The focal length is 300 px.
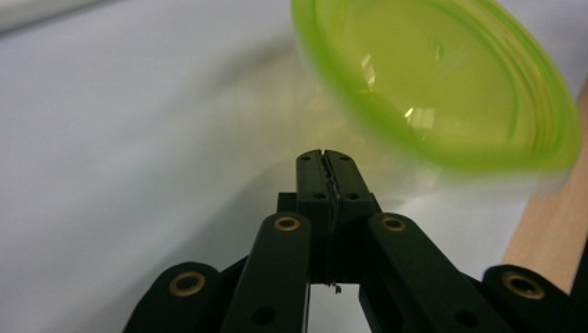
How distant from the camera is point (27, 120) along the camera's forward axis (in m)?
0.118

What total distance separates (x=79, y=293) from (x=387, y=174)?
5.15 inches

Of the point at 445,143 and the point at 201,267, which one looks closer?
the point at 201,267

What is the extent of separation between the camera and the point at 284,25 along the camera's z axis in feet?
0.591

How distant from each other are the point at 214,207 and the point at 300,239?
0.064m

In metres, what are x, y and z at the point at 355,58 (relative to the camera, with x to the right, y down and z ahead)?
(0.036, -0.063, 0.174)

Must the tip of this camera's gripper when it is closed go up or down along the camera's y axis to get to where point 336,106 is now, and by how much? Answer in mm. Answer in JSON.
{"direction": "up", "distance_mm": 39}

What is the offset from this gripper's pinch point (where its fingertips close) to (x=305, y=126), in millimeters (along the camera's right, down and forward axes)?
(-4, -27, 32)

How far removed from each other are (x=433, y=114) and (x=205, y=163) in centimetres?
13.1

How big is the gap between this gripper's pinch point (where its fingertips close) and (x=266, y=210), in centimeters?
2.7

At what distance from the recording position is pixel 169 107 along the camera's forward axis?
136 millimetres

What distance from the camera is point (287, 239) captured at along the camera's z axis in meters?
0.067

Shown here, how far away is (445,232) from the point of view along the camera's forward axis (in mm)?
145

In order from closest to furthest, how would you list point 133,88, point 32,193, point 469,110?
point 32,193 → point 133,88 → point 469,110

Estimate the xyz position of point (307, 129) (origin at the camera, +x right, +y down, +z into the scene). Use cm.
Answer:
(0.6, -1.8, 14.5)

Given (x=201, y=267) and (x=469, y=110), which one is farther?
(x=469, y=110)

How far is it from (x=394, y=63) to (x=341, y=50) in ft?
0.116

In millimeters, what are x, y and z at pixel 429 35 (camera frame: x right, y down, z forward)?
(91, -89, 202)

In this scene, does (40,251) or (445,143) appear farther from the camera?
(445,143)

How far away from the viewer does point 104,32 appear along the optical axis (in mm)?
146

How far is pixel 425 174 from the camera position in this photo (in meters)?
0.156

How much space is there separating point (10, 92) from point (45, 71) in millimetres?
15

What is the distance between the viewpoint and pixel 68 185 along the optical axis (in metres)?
0.111

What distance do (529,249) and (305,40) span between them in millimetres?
171

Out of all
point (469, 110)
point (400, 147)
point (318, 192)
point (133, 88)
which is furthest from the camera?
point (469, 110)

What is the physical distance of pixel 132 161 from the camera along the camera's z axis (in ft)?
0.397

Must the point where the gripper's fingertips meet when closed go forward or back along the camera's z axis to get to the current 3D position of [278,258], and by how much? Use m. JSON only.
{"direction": "back", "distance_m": 0.053}
